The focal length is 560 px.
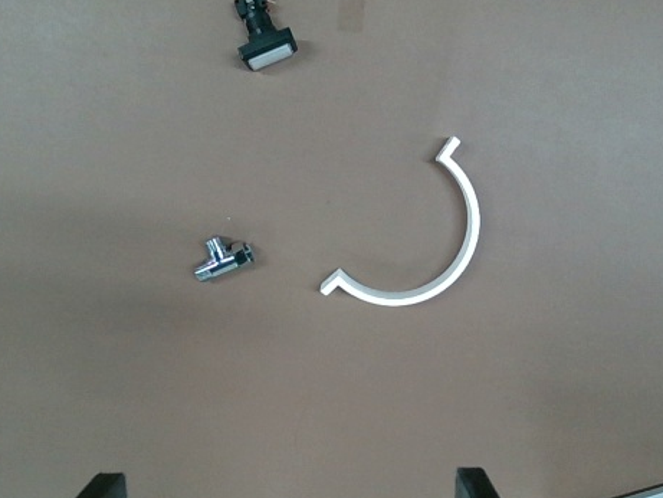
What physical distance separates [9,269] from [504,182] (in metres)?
0.509

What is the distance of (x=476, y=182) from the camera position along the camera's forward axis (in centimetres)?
54.6

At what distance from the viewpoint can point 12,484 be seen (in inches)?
24.09

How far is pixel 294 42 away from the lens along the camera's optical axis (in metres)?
0.511

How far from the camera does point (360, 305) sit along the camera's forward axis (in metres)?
0.568

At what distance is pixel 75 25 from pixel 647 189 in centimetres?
57.1

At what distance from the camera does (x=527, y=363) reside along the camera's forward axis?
57.5 cm

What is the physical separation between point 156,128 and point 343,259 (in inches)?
8.77

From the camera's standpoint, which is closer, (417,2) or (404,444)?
(417,2)

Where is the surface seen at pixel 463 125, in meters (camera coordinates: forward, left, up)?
(0.538, -0.126, 0.117)

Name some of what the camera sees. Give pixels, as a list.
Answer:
- white C-shaped ring (472, 225)

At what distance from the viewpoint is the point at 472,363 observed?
1.890 ft

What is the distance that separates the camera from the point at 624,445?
0.587 metres

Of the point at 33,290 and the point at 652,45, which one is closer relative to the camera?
the point at 652,45

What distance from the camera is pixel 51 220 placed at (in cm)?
56.2

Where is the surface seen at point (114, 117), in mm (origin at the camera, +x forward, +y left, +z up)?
(544, 211, 127)

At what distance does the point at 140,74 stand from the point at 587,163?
0.438 metres
